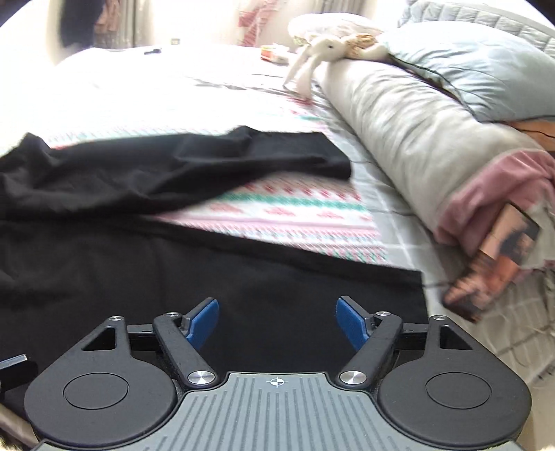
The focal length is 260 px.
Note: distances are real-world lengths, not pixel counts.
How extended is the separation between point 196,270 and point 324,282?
0.436 ft

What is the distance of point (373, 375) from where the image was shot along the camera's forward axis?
0.057m

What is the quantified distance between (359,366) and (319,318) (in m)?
0.186

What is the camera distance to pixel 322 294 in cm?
25.9

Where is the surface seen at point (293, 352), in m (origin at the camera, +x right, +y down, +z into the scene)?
(0.013, 0.099, 0.215)

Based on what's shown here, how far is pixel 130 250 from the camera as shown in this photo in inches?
9.70

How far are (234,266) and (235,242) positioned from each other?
0.027 m

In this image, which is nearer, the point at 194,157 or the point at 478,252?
the point at 478,252

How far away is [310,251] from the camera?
0.926 ft

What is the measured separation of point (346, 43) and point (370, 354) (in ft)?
2.566

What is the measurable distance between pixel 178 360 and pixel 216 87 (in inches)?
29.32

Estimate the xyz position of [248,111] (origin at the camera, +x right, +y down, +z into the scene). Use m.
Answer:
(-0.069, -0.292, 0.532)

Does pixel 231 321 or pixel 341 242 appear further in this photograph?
pixel 341 242

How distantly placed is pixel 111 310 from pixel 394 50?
76.9 centimetres

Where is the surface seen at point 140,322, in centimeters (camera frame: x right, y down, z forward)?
(-12.6, 7.4, 20.5)

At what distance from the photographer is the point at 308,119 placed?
557mm

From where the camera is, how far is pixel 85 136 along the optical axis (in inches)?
15.42

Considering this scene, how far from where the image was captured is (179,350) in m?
0.068

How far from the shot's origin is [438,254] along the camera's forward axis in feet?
1.111

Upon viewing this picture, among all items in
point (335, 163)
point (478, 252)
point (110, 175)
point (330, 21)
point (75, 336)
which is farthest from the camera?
point (330, 21)

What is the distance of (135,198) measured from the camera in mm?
276

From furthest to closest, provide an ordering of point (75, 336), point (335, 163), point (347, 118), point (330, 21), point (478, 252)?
point (330, 21)
point (347, 118)
point (335, 163)
point (478, 252)
point (75, 336)

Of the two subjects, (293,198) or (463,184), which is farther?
(293,198)
